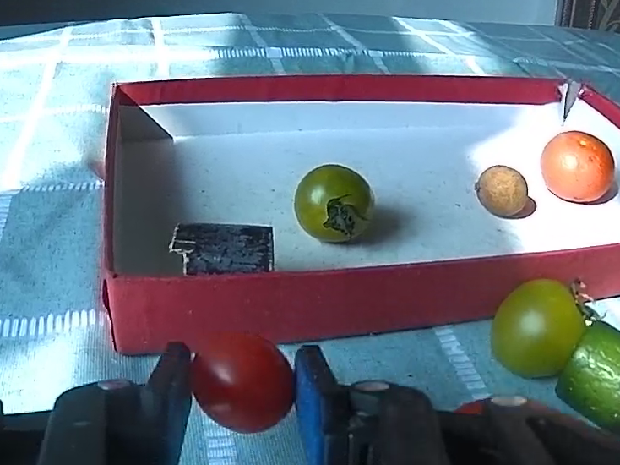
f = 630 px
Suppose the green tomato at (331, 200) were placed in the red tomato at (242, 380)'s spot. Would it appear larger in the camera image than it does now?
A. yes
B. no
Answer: A
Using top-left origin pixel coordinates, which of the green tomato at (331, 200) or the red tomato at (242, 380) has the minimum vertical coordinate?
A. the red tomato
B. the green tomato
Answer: B
